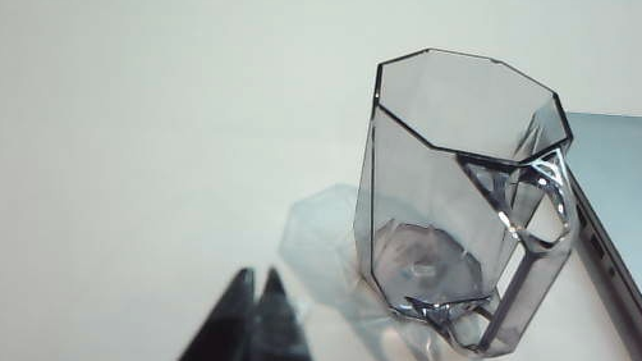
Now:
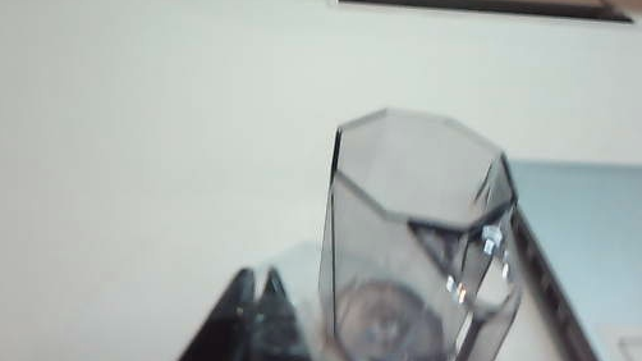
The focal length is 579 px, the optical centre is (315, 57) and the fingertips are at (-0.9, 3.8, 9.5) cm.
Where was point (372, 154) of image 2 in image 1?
[415, 90]
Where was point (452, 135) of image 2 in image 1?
[501, 73]
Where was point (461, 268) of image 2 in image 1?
[510, 204]
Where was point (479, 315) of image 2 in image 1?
[532, 249]
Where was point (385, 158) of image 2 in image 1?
[429, 95]
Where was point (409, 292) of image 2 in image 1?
[449, 235]
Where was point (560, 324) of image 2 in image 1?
[605, 272]
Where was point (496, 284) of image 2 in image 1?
[548, 222]
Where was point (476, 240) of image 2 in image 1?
[526, 178]
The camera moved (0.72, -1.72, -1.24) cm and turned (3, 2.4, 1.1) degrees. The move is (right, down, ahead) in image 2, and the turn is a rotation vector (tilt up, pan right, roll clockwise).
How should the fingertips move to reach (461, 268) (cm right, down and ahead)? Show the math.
Match in image 1: (510, 204)
Lens distortion: small
Corrected for the turn = (510, 204) rotated by (-3, -2.4, -1.1) degrees = (489, 231)
Disparity in y = 231 - 268 = -37 px
Pixels from centre = 231 - 57 = 174 px
Depth = (focal length * move down - pixels from centre * move ahead) / disparity = (579 * (-1.72) - 174 * (-1.24)) / (-37) = (-995.88 - (-215.76)) / (-37) = -780.12 / (-37) = 21.1 cm
Right of the camera = (x - centre x) * depth / focal length = (461 - 315) * 21.1 / 579 = 5.3 cm
Down from the camera = (y - centre y) * depth / focal length = (268 - 57) * 21.1 / 579 = 7.7 cm
Offset = (right, down, depth) - fingertips = (5.3, 7.7, 21.1) - (-0.9, 3.8, 9.5) = (6.2, 3.9, 11.6) cm
Between the fingers? no
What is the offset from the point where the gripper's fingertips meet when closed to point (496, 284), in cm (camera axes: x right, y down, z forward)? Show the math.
Match in image 1: (548, 222)
Lens distortion: small
Corrected for the turn = (548, 222) rotated by (-3, -2.4, -1.1) degrees = (527, 248)
Disparity in y = 248 - 284 = -36 px
Pixels from centre = 248 - 57 = 191 px
Depth = (focal length * move down - pixels from centre * move ahead) / disparity = (579 * (-1.72) - 191 * (-1.24)) / (-36) = (-995.88 - (-236.84)) / (-36) = -759.04 / (-36) = 21.1 cm
Right of the camera = (x - centre x) * depth / focal length = (496 - 315) * 21.1 / 579 = 6.6 cm
Down from the camera = (y - centre y) * depth / focal length = (284 - 57) * 21.1 / 579 = 8.3 cm
Offset = (right, down, depth) - fingertips = (6.6, 8.3, 21.1) - (-0.9, 3.8, 9.5) = (7.5, 4.5, 11.6) cm
Between the fingers? no
